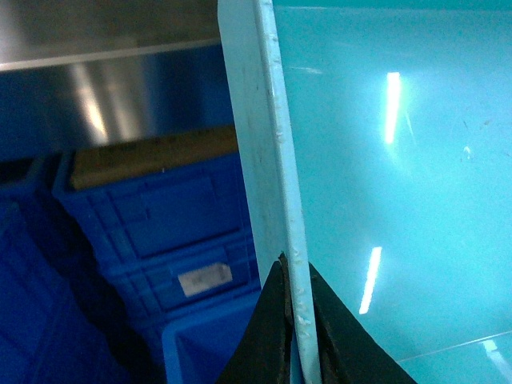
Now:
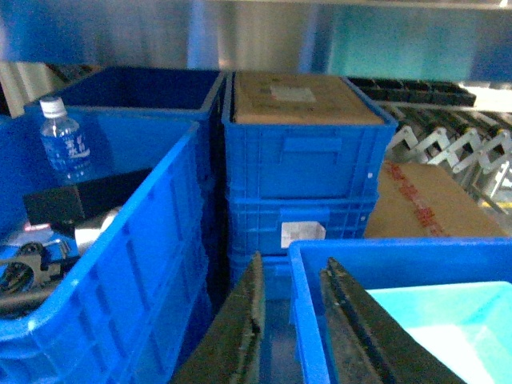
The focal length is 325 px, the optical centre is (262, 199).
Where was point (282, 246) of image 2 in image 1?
[187, 294]
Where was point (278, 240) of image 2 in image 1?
[179, 291]
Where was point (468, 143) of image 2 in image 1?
hidden
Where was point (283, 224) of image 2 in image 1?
[179, 276]
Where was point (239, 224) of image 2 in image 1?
[126, 292]
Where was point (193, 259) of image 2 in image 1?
[73, 359]
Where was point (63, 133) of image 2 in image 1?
out of view
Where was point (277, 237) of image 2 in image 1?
[177, 289]
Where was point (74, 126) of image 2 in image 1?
out of view
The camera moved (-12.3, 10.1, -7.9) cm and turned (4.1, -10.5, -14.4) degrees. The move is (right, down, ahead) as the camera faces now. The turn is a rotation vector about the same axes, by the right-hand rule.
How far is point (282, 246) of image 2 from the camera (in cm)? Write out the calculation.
Same point in image 1: (187, 294)
Lens distortion: small
Corrected for the turn = (187, 294) rotated by (-4.1, 10.5, 14.4) degrees = (223, 302)
Shift in x = 223 − 282 = -59 px
Pixels from centre = 223 − 262 = -39 px
Depth = (focal length × move right − pixels from centre × move ahead) / shift = (325 × (-12.3) − (-39) × (-7.9)) / (-59) = (-3997.5 − 308.1) / (-59) = -4305.6 / (-59) = 73.0 cm
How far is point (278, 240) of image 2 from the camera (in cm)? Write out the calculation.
Same point in image 1: (179, 291)
Lens distortion: small
Corrected for the turn = (179, 291) rotated by (-4.1, 10.5, 14.4) degrees = (216, 297)
Shift in x = 216 − 278 = -62 px
Pixels from centre = 216 − 262 = -46 px
Depth = (focal length × move right − pixels from centre × move ahead) / shift = (325 × (-12.3) − (-46) × (-7.9)) / (-62) = (-3997.5 − 363.4) / (-62) = -4360.9 / (-62) = 70.3 cm
